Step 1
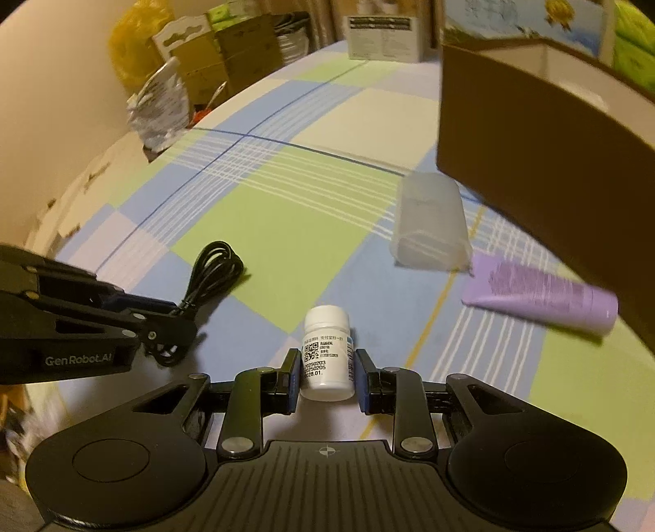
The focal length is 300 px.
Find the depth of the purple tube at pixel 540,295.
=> 156 millimeters
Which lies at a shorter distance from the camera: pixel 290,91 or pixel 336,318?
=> pixel 336,318
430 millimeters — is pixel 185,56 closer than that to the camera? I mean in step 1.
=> no
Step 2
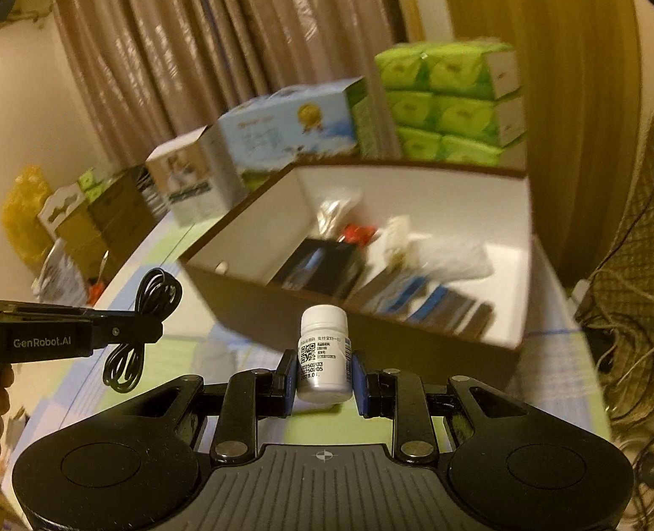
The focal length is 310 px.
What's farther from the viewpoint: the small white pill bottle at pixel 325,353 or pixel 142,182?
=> pixel 142,182
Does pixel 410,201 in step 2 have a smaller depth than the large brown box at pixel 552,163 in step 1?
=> no
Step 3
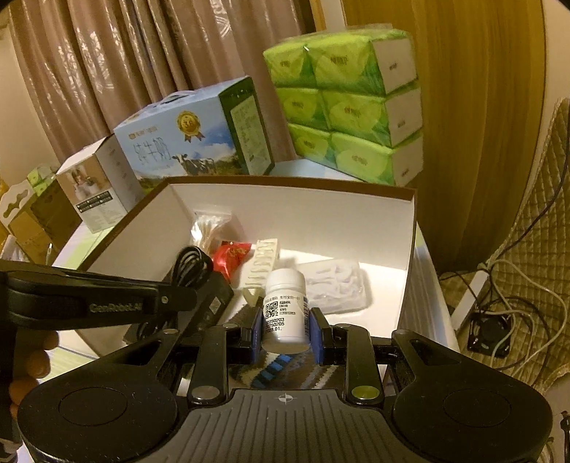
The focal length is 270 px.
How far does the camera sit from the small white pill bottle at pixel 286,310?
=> 131 millimeters
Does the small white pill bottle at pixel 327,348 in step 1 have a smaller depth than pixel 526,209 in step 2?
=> yes
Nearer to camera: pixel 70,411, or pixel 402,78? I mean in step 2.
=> pixel 70,411
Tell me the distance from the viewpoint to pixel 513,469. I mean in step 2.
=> 44 millimeters
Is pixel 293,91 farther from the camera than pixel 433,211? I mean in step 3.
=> no
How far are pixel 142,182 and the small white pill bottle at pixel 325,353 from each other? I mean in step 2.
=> 1618 millimeters
